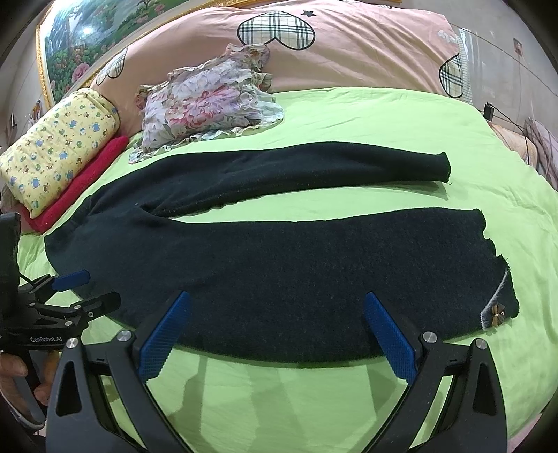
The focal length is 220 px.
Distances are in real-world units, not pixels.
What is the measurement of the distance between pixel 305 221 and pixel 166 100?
1.837ft

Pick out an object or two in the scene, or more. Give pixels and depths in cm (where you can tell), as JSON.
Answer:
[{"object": "yellow patterned roll", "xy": [56, 147]}, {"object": "red towel", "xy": [80, 180]}, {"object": "pink quilt", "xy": [348, 48]}, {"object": "floral cushion", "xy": [209, 101], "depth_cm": 44.2}]

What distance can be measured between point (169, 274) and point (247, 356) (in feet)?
0.362

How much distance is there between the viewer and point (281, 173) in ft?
0.806

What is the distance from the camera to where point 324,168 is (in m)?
0.233

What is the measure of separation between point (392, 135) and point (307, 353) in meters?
0.362

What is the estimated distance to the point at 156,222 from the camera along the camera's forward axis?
247 millimetres

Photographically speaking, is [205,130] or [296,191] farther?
[205,130]

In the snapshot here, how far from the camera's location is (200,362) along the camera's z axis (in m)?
0.124

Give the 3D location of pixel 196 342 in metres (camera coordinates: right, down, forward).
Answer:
(-0.058, 0.080, 0.132)

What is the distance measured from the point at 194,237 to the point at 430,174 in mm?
265

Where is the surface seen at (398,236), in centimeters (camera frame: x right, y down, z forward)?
(9.3, 0.5, 14.7)

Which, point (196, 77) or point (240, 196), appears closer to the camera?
point (240, 196)

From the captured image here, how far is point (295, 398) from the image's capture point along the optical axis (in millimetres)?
97

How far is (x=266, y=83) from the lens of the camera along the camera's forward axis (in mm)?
468

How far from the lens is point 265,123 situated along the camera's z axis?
457 mm

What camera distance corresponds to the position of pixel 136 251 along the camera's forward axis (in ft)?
0.711

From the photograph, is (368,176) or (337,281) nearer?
(337,281)
